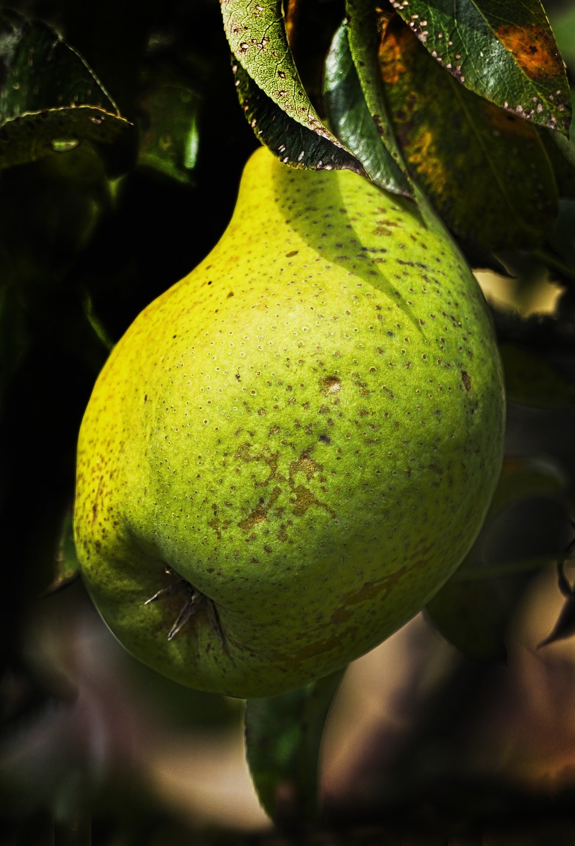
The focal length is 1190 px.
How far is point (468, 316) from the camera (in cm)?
19.4
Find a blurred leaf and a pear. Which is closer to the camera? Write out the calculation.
Blurred leaf: pixel (466, 150), depth ≈ 21.4 cm
Pear: pixel (290, 439), depth ≈ 18.0 cm
Compare the depths: 18.0 < 21.4
Answer: pear
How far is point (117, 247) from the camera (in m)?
0.232
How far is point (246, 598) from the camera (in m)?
0.188
